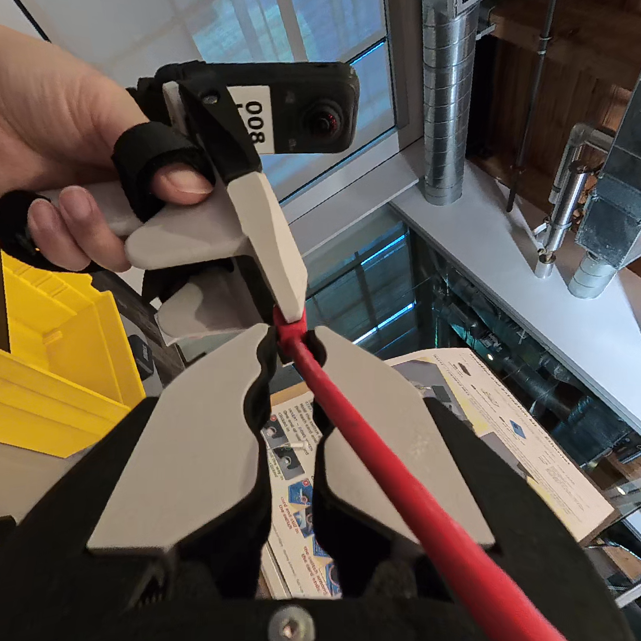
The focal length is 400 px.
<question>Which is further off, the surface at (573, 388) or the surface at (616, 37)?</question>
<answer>The surface at (573, 388).</answer>
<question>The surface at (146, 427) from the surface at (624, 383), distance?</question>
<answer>312.6 centimeters.</answer>
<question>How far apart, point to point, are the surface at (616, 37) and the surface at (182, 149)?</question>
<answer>302.6 centimeters.</answer>
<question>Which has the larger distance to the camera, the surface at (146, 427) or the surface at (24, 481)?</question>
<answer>The surface at (24, 481).</answer>
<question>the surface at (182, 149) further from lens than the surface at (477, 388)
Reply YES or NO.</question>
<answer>NO.</answer>
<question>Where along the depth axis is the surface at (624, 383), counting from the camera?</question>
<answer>255.0 centimeters.</answer>
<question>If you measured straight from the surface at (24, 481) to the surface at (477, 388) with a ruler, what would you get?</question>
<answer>54.8 centimeters.</answer>
